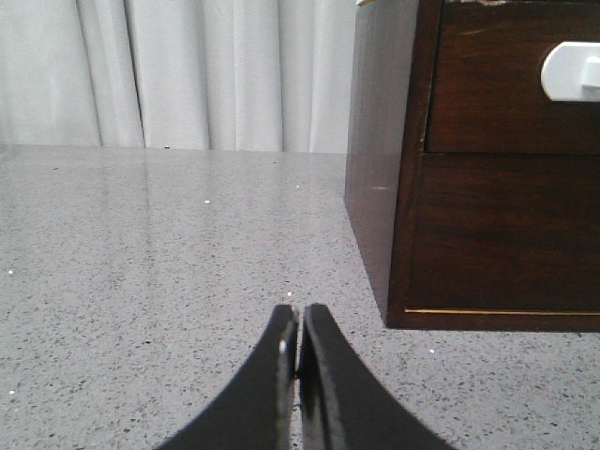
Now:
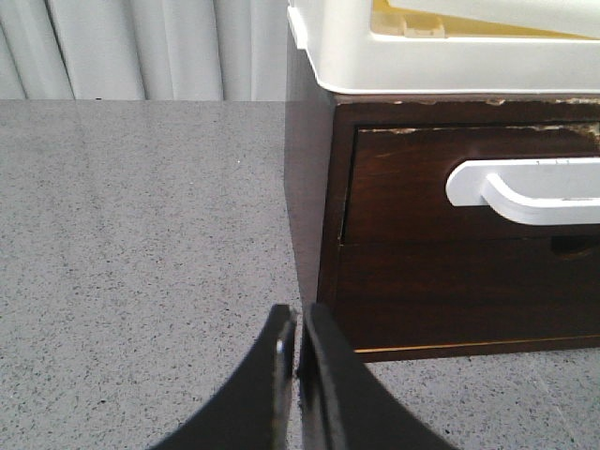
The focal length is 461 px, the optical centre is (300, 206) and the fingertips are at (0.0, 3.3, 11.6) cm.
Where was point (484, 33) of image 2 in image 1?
out of view
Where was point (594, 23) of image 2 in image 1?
out of view
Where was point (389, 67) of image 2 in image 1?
out of view
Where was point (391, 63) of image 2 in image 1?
out of view
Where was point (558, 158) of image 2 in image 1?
out of view
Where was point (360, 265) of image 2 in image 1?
[445, 183]
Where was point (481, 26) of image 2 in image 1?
out of view
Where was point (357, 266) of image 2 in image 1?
[441, 184]
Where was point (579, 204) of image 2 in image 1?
out of view
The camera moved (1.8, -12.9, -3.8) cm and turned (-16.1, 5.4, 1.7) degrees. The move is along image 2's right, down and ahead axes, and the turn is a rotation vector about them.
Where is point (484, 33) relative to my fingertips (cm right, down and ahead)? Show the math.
In image 1: out of view, so can't triangulate
Depth ≈ 23.5 cm
Right of the camera ≈ 9.2 cm
Down from the camera ≈ -8.7 cm
From the fingertips = (right, down, depth) - fingertips = (9.2, -8.7, 23.5) - (0.0, 3.3, 11.6) = (9.2, -12.0, 11.9) cm
Would the fingertips close on that exact spot? no
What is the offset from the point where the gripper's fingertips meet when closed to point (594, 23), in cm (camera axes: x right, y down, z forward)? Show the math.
In image 1: out of view, so can't triangulate
Depth ≈ 23.4 cm
Right of the camera ≈ 14.8 cm
Down from the camera ≈ -9.2 cm
From the fingertips = (right, down, depth) - fingertips = (14.8, -9.2, 23.4) - (0.0, 3.3, 11.6) = (14.8, -12.5, 11.8) cm
Would the fingertips close on that exact spot? no
